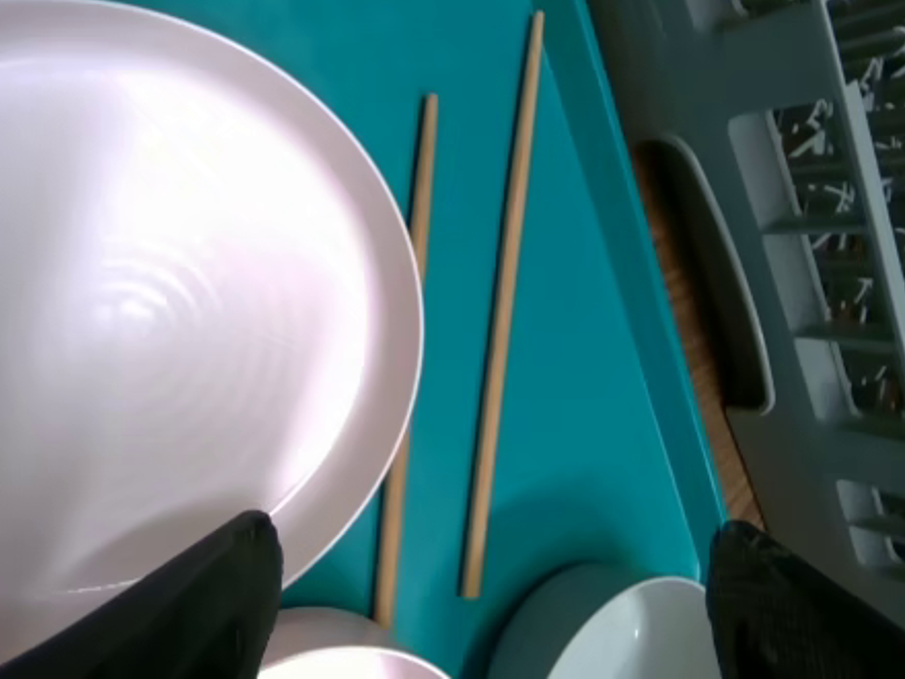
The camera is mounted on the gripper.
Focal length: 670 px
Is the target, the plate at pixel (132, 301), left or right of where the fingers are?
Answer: left
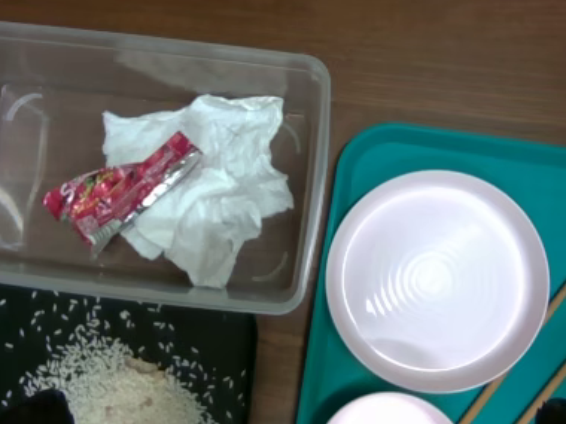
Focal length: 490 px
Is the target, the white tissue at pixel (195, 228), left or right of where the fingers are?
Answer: left
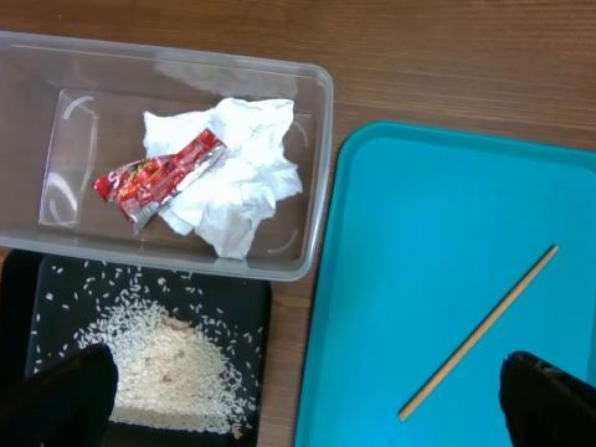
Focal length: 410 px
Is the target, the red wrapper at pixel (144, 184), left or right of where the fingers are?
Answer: left
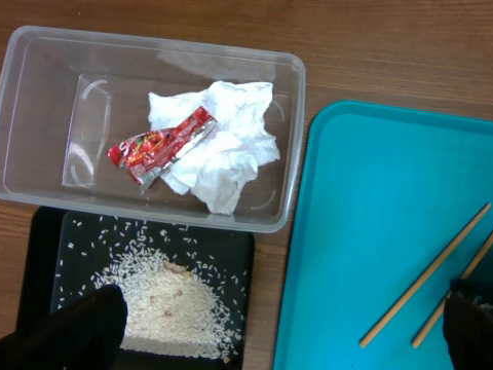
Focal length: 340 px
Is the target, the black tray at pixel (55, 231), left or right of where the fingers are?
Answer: left
